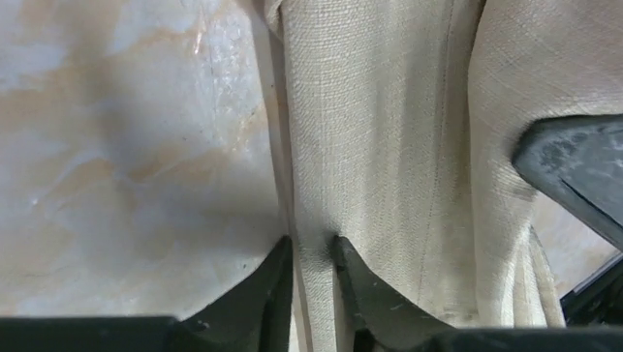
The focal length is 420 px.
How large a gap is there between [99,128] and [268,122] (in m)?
0.05

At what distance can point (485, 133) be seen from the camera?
12.4 cm

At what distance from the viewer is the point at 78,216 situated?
10.6 centimetres

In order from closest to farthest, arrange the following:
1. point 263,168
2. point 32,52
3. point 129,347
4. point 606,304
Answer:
point 129,347, point 32,52, point 263,168, point 606,304

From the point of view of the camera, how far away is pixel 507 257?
14.1cm

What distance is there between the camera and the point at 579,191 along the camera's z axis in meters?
0.12

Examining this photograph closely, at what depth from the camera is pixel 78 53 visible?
0.09 meters

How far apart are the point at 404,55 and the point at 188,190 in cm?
8.1

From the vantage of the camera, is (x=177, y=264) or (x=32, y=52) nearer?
(x=32, y=52)

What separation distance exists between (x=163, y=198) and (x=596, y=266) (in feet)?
1.43

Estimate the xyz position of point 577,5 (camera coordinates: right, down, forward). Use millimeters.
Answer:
(72, -46, 113)

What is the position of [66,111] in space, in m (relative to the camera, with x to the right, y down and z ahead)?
(-0.056, -0.015, 0.095)

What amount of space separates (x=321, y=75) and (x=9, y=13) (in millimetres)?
74

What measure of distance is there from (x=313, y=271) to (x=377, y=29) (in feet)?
0.29

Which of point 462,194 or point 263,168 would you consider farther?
point 462,194

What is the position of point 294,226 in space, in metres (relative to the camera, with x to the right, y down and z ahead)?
(-0.006, 0.018, 0.149)

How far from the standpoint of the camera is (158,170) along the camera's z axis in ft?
0.37

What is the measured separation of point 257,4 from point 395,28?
45 mm

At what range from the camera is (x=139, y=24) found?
0.10 metres

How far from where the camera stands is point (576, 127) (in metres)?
0.11

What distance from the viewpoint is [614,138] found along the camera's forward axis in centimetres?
11.0

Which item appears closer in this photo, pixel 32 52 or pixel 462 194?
pixel 32 52

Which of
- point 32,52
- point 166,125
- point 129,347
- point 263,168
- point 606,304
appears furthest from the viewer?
point 606,304
